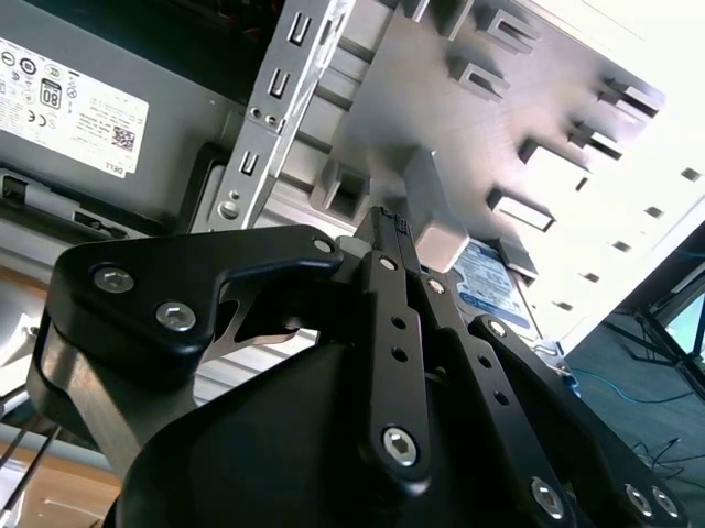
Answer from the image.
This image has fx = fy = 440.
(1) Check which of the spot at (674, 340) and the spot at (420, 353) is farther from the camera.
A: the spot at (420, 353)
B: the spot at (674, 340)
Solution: B
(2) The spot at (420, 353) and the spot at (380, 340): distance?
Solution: 0.9 cm
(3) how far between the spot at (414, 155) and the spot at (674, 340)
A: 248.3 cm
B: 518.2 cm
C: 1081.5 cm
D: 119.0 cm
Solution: D
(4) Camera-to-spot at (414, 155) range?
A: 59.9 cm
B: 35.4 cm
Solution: B
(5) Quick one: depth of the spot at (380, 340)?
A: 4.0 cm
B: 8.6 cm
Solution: B
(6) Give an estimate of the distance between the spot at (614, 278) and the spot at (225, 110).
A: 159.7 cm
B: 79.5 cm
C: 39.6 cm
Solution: C
